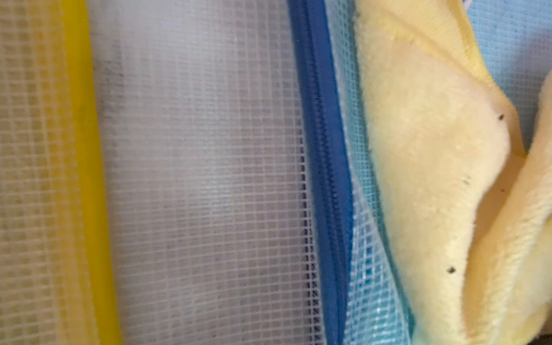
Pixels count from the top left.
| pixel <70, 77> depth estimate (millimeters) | 95 |
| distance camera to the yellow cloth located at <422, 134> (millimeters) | 103 |
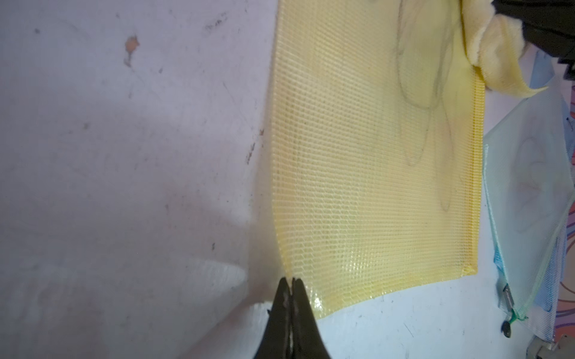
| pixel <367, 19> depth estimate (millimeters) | 122 |
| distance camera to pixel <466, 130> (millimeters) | 199 |
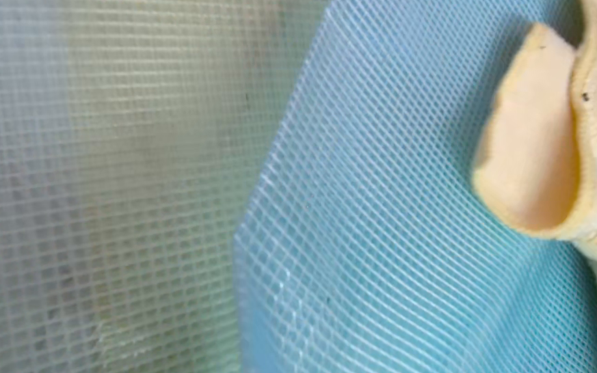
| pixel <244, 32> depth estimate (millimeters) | 124 |
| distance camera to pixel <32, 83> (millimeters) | 98 |
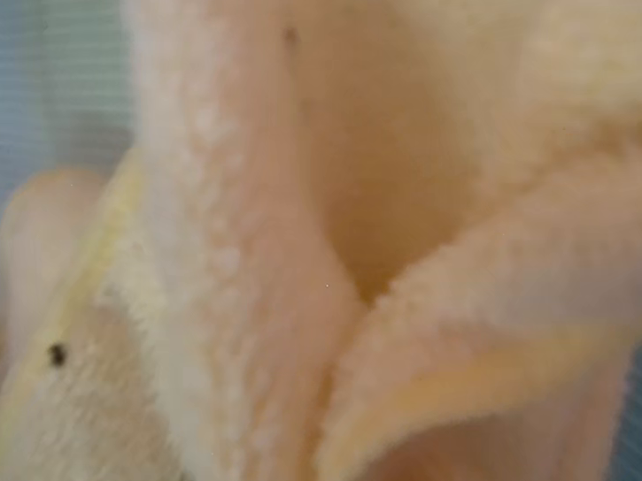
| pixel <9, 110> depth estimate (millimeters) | 146 |
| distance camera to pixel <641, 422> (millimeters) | 73 |
